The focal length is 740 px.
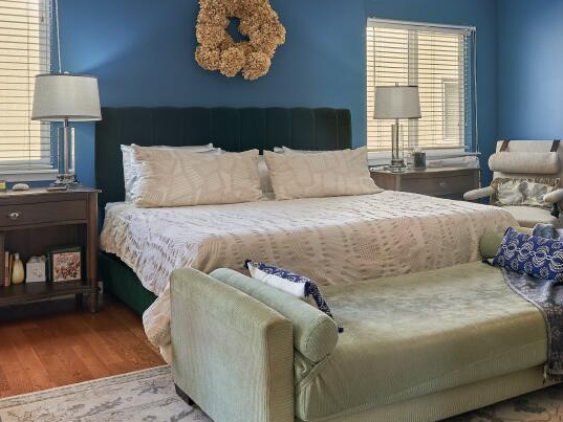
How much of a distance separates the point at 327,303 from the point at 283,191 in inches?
74.6

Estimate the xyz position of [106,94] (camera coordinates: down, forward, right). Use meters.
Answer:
(-0.80, 5.32, -1.16)

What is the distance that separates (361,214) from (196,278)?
52.7 inches

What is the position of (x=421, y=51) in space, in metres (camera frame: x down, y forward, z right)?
(-1.46, 6.61, 1.30)

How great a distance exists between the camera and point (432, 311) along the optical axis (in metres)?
2.87

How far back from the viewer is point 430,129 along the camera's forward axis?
6731 millimetres

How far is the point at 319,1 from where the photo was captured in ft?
19.7

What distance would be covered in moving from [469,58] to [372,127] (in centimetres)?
128

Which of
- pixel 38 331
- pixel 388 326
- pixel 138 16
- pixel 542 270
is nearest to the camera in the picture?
pixel 388 326

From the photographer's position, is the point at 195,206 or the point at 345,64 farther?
the point at 345,64

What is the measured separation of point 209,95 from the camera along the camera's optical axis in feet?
18.5

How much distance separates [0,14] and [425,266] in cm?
321

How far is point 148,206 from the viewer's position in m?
4.67

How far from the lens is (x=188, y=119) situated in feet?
17.9

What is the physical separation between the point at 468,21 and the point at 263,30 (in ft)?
7.34

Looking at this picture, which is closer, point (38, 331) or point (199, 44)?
point (38, 331)

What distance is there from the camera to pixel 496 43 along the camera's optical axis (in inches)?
272

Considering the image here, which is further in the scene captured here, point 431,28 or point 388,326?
point 431,28

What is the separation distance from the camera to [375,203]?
4471mm

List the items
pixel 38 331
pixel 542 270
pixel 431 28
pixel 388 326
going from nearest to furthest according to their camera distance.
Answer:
pixel 388 326 → pixel 542 270 → pixel 38 331 → pixel 431 28

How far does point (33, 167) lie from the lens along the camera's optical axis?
5184 millimetres

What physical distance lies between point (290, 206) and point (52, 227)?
5.38 feet

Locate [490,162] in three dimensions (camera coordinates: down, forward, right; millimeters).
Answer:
(-421, 6213, 1821)
